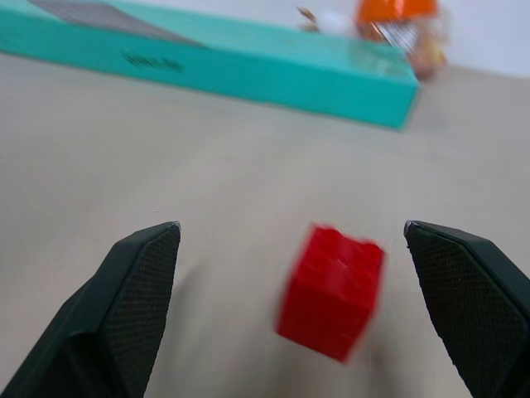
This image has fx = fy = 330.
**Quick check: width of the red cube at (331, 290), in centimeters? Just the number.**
2.7

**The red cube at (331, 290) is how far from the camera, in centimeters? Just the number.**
10.1

